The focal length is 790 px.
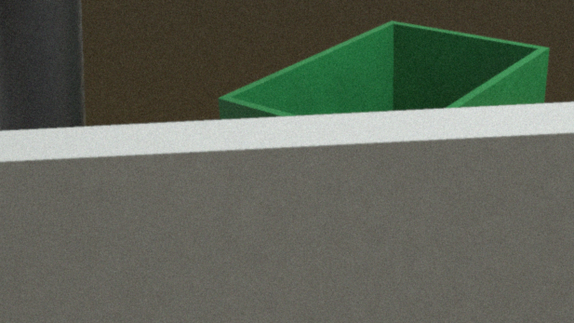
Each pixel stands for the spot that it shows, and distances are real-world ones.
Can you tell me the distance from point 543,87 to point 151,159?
72.3cm

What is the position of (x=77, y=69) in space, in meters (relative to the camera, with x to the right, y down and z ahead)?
(-0.168, -0.074, 0.634)

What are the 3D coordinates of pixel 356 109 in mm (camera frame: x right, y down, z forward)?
(82, -61, 926)

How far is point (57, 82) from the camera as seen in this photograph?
24.43 inches

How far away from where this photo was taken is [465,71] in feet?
2.959

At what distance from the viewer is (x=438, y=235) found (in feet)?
0.700

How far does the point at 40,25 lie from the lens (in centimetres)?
60.1

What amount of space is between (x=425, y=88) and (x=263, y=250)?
0.761m

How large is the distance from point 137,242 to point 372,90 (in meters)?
0.751

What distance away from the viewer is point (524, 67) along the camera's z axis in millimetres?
794

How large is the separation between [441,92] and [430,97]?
18 mm

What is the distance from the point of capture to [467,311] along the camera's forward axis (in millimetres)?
225

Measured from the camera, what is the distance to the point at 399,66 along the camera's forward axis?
96.0cm

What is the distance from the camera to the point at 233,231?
8.36 inches

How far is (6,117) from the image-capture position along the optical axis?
0.629m

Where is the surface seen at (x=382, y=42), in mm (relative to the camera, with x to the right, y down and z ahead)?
(114, -142, 934)
